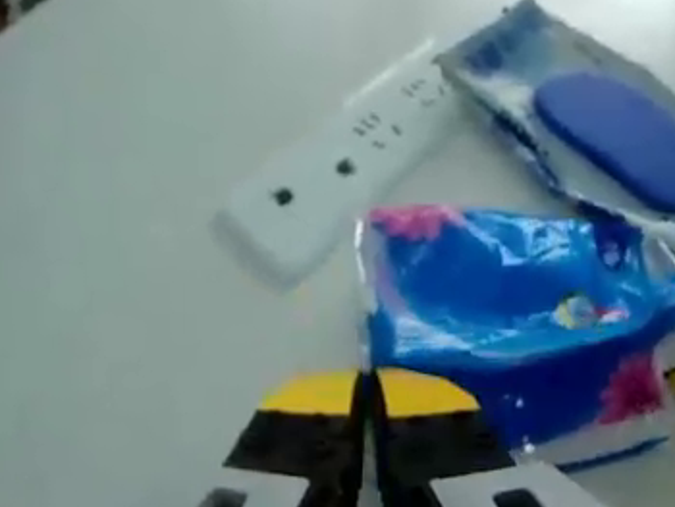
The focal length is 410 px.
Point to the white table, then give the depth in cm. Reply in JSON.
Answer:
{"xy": [78, 303], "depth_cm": 18.2}

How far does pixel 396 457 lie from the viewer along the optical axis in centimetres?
7.3

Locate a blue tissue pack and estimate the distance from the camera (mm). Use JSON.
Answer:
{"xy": [521, 322], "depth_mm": 126}

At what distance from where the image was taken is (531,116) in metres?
0.192

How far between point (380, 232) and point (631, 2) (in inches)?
14.77

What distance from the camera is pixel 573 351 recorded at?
11.3 cm

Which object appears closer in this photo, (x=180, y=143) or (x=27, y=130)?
(x=180, y=143)

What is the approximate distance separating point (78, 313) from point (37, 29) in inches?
17.26

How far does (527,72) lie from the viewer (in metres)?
0.204

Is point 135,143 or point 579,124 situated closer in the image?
point 579,124

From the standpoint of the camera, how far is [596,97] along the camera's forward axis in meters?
0.190

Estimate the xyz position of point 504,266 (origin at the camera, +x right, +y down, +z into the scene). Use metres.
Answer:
(0.059, 0.006, 0.138)

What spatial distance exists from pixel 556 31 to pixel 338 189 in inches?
7.20

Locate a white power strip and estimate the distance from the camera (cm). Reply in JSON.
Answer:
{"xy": [338, 159], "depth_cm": 20.5}

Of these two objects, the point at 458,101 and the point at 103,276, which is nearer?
the point at 103,276

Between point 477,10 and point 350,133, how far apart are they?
0.166 metres

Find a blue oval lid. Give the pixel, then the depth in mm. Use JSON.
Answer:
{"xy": [608, 130], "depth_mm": 180}

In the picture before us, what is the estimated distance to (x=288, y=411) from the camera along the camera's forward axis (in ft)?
0.301

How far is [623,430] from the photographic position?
0.126 metres

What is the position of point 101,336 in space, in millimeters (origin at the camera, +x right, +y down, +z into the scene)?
(-114, 44, 173)

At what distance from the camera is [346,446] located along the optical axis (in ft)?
0.255
